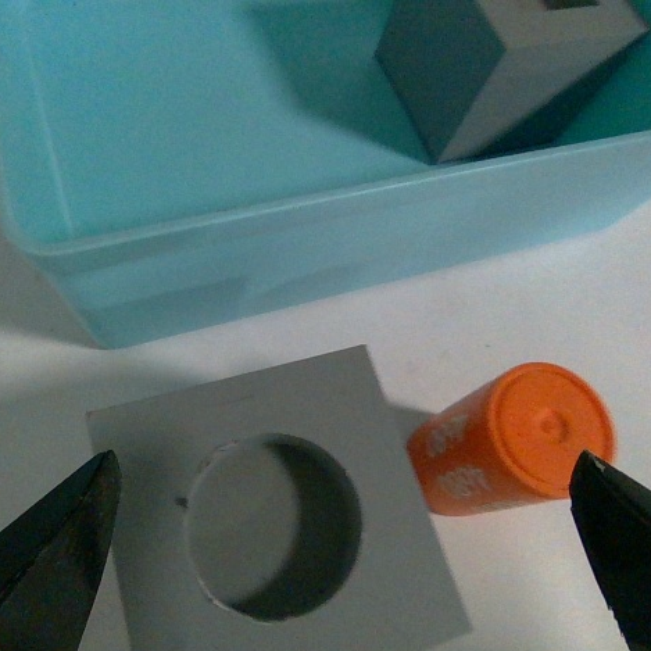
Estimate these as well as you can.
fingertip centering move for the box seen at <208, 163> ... Left: 4.9 cm / up: 0.4 cm.
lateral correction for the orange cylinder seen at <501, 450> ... Right.
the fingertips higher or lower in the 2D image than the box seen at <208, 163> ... Lower.
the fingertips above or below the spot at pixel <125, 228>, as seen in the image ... Below.
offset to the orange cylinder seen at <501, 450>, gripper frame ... Right: 6.1 cm / down: 4.9 cm / forward: 5.8 cm.
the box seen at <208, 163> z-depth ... 29.8 cm.
